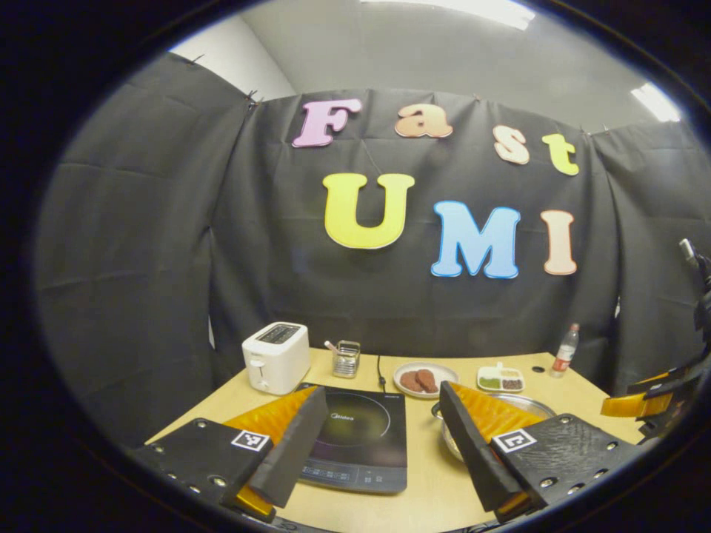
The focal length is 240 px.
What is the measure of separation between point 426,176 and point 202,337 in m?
1.255

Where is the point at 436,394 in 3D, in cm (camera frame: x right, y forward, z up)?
(22.3, 56.2, -42.4)

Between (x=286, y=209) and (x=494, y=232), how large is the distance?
2.852 ft

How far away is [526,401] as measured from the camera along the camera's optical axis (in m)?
0.418

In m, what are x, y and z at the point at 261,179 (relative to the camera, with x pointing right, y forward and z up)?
(-0.436, 0.946, 0.441)

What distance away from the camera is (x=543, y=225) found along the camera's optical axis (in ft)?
2.632

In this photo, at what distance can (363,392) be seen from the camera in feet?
1.809

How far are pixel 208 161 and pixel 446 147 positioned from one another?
1091 mm

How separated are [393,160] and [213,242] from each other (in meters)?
0.909

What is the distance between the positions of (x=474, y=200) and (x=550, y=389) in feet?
2.899

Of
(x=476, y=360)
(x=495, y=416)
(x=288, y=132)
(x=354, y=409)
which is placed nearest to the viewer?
(x=495, y=416)

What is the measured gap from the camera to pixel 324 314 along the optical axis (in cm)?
94.4

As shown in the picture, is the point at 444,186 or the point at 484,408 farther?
the point at 444,186

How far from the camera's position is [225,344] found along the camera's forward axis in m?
1.009

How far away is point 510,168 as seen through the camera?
80.8 centimetres

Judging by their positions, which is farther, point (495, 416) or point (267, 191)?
point (267, 191)

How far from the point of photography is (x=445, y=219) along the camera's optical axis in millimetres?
864

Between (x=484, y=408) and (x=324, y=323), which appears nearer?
(x=484, y=408)

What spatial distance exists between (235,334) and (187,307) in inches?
11.21

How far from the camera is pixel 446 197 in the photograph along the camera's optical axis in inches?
33.83

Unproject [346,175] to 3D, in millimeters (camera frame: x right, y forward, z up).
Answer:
(-46, 896, 420)

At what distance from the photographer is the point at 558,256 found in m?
0.791

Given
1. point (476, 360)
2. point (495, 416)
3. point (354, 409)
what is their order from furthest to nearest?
point (476, 360), point (354, 409), point (495, 416)
